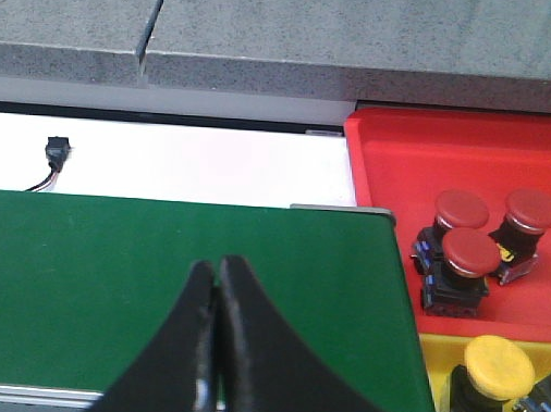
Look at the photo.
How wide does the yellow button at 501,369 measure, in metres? Roughly 0.037 metres
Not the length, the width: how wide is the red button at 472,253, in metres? Roughly 0.036 metres
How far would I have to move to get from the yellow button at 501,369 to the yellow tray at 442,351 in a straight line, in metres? Roughly 0.068 metres
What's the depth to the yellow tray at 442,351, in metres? Roughly 0.374 metres
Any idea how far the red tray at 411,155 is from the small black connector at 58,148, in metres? Roughly 0.359 metres
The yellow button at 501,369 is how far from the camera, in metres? Roughly 0.308 metres
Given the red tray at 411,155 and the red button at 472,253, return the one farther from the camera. The red tray
